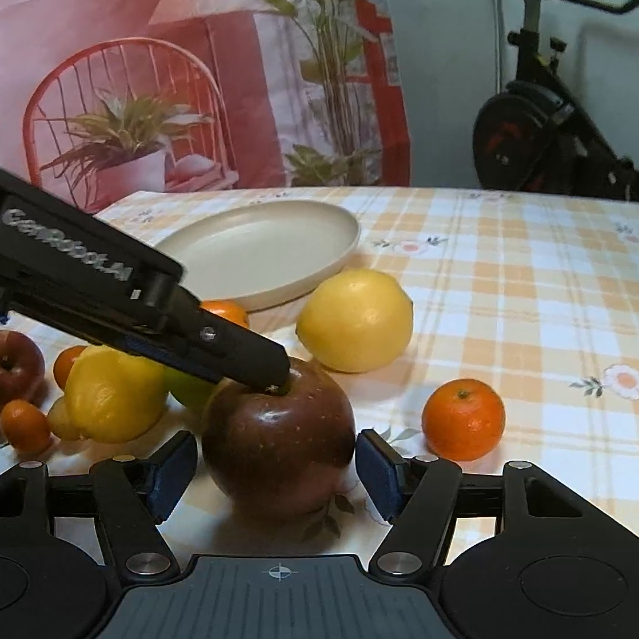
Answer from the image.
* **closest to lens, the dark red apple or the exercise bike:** The dark red apple
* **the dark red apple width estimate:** 5.1 cm
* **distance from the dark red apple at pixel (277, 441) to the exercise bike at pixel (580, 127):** 129.2 cm
